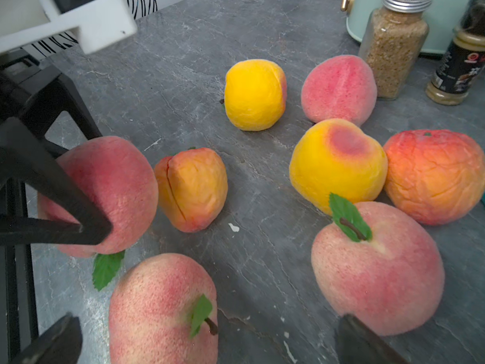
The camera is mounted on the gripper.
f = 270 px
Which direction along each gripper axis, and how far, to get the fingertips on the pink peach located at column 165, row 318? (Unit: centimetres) 2.6 cm left, 6.5 cm down, 3.5 cm forward
